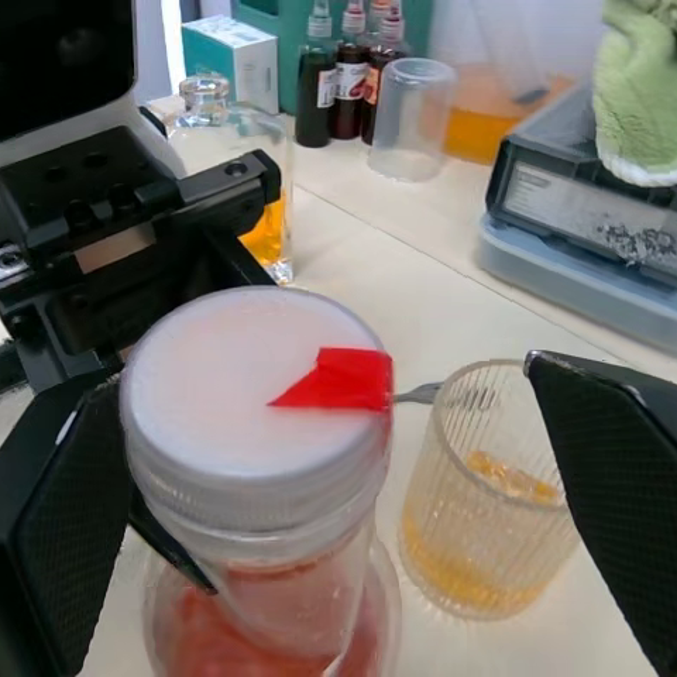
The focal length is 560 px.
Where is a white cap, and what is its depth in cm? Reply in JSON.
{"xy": [232, 468], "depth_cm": 6.6}
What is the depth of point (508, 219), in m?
0.402
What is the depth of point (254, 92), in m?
0.592
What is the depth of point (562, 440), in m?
0.090
